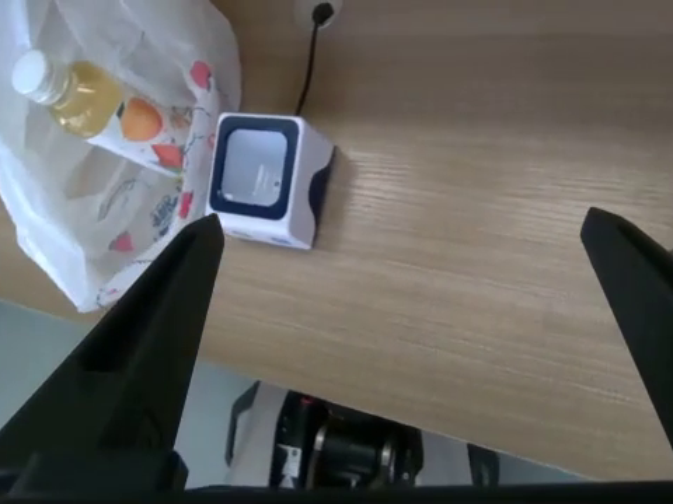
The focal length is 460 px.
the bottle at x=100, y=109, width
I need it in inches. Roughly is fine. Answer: 2 in
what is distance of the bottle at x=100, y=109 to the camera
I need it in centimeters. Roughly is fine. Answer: 39 cm
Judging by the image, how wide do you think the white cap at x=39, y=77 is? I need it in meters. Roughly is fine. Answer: 0.04 m
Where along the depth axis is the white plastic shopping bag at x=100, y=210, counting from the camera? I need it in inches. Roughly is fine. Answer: 21 in
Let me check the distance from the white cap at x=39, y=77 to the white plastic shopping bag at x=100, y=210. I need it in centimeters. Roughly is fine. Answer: 22 cm
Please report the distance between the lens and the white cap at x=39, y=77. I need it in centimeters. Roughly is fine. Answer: 35 cm
